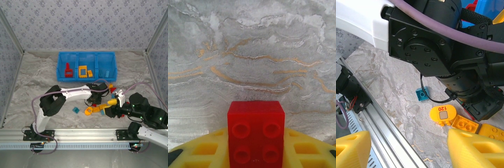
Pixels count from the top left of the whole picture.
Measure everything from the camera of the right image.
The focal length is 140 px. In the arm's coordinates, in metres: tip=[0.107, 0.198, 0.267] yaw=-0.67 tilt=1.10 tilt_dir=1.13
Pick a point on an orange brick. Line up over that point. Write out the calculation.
Orange brick: pixel (464, 123)
Spot straight below the gripper: (459, 163)
Error right in the picture ≈ 0.031 m
Error up in the picture ≈ 0.077 m
Picture right, in the arm's axes = (cos(yaw), sin(yaw)) = (cos(-0.67), sin(-0.67)) = (0.784, -0.621)
Picture up, in the arm's axes = (-sin(yaw), cos(yaw)) = (0.621, 0.784)
Move = error right × picture right + error up × picture up = 0.031 × (0.784, -0.621) + 0.077 × (0.621, 0.784) = (0.072, 0.041) m
Target = tip + move = (0.107, 0.198) + (0.072, 0.041) = (0.179, 0.239) m
Distance to move = √(0.072² + 0.041²) = 0.083 m
Lined up before moving (within 0.02 m)? 0.083 ≥ 0.02, so no
